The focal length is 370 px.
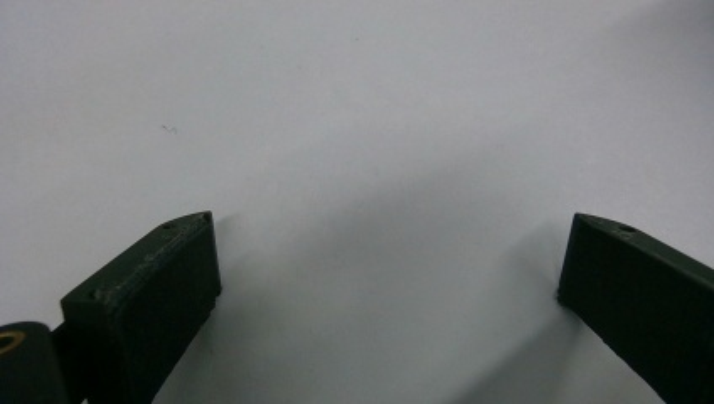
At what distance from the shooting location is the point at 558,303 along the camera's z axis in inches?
4.00

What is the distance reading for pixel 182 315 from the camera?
72 millimetres

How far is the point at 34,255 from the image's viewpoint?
110 millimetres

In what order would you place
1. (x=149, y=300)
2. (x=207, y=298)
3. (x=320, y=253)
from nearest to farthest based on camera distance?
(x=149, y=300)
(x=207, y=298)
(x=320, y=253)

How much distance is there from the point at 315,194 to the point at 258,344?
47 mm

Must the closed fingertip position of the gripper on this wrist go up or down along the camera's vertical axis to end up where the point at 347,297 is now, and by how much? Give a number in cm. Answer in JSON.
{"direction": "down", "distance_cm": 1.9}

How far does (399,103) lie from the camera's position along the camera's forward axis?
132mm

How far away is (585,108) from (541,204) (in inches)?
1.74

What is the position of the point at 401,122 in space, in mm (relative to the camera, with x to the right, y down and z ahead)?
(16, -28, 128)

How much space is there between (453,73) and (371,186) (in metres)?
0.06

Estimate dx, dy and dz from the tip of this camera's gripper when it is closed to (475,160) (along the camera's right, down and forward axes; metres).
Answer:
(0.030, -0.021, 0.007)

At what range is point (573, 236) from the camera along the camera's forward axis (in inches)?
3.32

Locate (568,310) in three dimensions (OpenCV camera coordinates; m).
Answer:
(0.058, 0.030, 0.100)

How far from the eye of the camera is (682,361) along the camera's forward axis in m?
0.06

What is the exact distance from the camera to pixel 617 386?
0.09 m

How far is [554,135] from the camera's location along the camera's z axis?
12.5cm

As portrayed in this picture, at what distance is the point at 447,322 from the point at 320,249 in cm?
4.1

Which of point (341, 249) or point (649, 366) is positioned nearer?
point (649, 366)

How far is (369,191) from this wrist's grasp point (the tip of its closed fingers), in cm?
1.3

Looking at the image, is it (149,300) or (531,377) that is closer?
(149,300)

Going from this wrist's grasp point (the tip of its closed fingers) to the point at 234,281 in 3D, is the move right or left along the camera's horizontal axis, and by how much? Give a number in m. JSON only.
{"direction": "left", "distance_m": 0.045}

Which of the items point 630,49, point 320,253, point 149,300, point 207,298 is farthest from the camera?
point 630,49

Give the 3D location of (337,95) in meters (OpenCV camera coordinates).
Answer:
(-0.007, -0.039, 0.134)

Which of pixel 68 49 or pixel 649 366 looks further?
pixel 68 49

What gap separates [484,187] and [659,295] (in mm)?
57

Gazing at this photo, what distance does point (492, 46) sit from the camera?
14.3 centimetres

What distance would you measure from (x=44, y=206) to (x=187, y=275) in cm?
7.9
